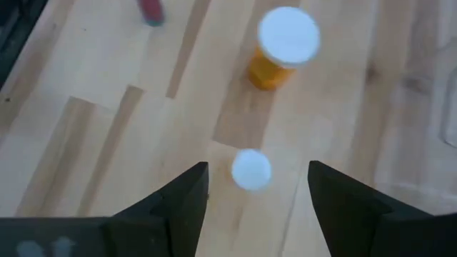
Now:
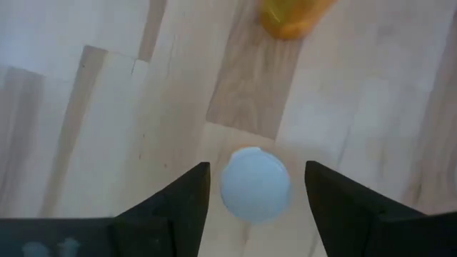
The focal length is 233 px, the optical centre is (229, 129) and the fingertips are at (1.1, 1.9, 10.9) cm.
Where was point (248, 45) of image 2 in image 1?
[241, 92]
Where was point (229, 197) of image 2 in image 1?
[238, 178]
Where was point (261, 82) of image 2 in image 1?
[250, 115]
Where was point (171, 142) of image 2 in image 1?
[186, 154]
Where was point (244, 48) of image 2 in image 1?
[238, 94]
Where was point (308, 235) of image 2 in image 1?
[283, 214]
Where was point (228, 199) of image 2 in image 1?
[238, 179]
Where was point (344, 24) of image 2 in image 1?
[301, 83]
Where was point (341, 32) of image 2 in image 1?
[299, 87]
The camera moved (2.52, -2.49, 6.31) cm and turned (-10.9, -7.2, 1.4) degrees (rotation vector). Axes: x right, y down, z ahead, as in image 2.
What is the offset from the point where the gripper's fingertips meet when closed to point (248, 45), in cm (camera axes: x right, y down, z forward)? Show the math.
In image 1: (241, 92)
Lens distortion: small
Without the rotation = (241, 92) rotated by (10.9, 7.2, -1.4) degrees = (271, 43)
Shift in x = 271 - 248 = 23 px
Pixels from centre = 271 - 229 = 42 px
Depth = (focal length * move right - pixels from centre * move ahead) / shift = (233 * 2.52 - 42 * 6.31) / 23 = (587.16 - 265.02) / 23 = 322.14 / 23 = 14.0 cm
Right of the camera = (x - centre x) * depth / focal length = (248 - 229) * 14.0 / 233 = 1.1 cm
Down from the camera = (y - centre y) * depth / focal length = (45 - 129) * 14.0 / 233 = -5.0 cm
Offset = (right, down, depth) - fingertips = (1.1, -5.0, 14.0) - (1.1, 1.9, 10.9) = (0.0, -6.9, 3.1) cm
Between the fingers? no
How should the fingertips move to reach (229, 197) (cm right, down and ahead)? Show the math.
In image 1: (238, 178)
Lens distortion: small
Without the rotation = (238, 178) rotated by (10.9, 7.2, -1.4) degrees = (268, 133)
Shift in y = 133 - 197 = -64 px
Pixels from centre = 133 - 129 = 4 px
Depth = (focal length * move down - pixels from centre * move ahead) / shift = (233 * (-2.49) - 4 * 6.31) / (-64) = (-580.17 - 25.24) / (-64) = -605.41 / (-64) = 9.5 cm
Right of the camera = (x - centre x) * depth / focal length = (229 - 229) * 9.5 / 233 = 0.0 cm
Down from the camera = (y - centre y) * depth / focal length = (197 - 129) * 9.5 / 233 = 2.8 cm
Offset = (right, down, depth) - fingertips = (0.0, 2.8, 9.5) - (1.1, 1.9, 10.9) = (-1.1, 0.9, -1.4) cm
Between the fingers? yes
